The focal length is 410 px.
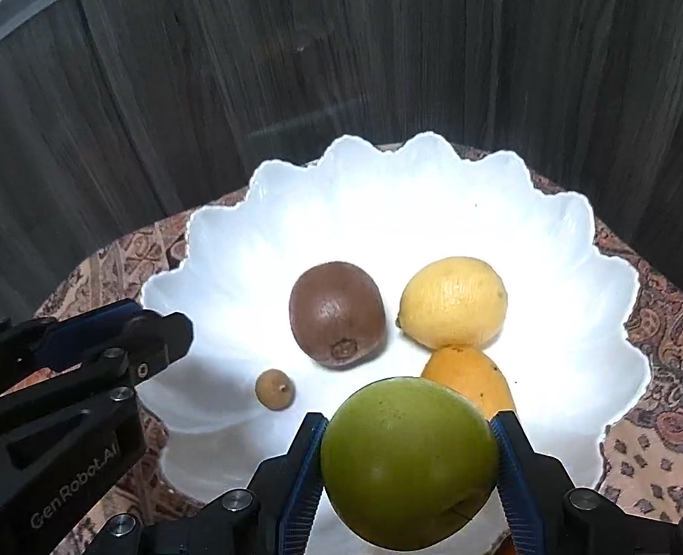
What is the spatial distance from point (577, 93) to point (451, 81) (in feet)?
0.561

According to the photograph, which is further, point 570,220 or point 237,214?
point 237,214

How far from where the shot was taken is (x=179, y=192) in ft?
1.505

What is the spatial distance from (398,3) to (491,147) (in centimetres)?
25.9

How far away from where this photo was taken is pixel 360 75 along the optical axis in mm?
428

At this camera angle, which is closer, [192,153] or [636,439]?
[636,439]

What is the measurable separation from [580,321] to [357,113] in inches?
14.16

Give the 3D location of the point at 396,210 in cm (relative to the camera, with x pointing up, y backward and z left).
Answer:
(5.0, -30.2, -4.0)

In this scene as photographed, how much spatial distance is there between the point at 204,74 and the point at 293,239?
0.742 feet

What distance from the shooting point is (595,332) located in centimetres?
19.0

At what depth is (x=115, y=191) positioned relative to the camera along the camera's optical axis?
1.393 ft

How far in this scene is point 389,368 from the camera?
24.3 cm

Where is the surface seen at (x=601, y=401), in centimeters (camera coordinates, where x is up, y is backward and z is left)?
(-5.8, -15.9, -12.2)

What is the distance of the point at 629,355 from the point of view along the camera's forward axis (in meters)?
0.158

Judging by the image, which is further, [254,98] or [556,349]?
[254,98]

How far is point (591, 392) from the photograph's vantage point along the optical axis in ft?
0.559

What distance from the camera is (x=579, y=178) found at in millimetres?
382

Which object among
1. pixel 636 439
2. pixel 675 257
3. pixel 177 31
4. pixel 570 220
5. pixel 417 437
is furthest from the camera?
pixel 177 31

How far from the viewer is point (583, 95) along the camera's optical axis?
32.5cm

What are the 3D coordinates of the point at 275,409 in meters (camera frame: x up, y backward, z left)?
(-0.078, -0.234, 0.041)

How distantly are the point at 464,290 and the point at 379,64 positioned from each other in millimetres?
331

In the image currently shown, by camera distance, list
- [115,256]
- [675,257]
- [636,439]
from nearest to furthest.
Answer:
1. [636,439]
2. [675,257]
3. [115,256]

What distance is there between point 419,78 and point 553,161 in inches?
7.39
